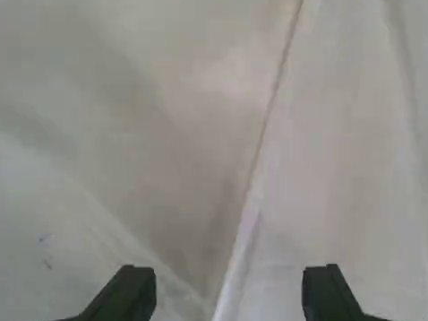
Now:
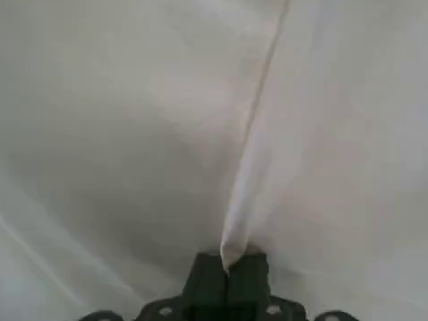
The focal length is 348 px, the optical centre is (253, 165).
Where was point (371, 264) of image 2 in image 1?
[329, 256]
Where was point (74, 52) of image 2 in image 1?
[140, 133]
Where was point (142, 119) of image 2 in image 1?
[180, 170]
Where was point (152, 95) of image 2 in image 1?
[186, 156]
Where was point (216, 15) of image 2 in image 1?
[223, 106]
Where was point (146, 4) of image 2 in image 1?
[181, 102]
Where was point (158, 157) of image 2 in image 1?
[190, 192]
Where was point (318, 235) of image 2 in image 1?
[293, 238]
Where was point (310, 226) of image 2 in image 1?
[287, 232]
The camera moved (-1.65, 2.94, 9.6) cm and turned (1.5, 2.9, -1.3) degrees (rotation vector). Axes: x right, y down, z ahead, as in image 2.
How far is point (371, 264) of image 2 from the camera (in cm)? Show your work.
Same point in image 1: (329, 256)
Lens distortion: small
Corrected for the turn = (329, 256) rotated by (-1.5, -2.9, 1.3) degrees = (309, 266)
Parallax in x = 309 - 371 = -62 px
Pixels from centre = 309 - 253 = 56 px
Depth = (focal length * move right - pixels from centre * move ahead) / parallax = (348 * (-1.65) - 56 * 9.6) / (-62) = (-574.2 - 537.6) / (-62) = -1111.8 / (-62) = 17.9 cm
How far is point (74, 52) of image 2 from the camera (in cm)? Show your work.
Same point in image 1: (140, 133)
Lens distortion: small
Corrected for the turn = (140, 133) rotated by (-1.5, -2.9, 1.3) degrees = (121, 139)
Parallax in y = 139 - 52 = 87 px
Pixels from centre = 139 - 165 = -26 px
Depth = (focal length * move down - pixels from centre * move ahead) / parallax = (348 * 2.94 - (-26) * 9.6) / 87 = (1023.12 - (-249.6)) / 87 = 1272.72 / 87 = 14.6 cm
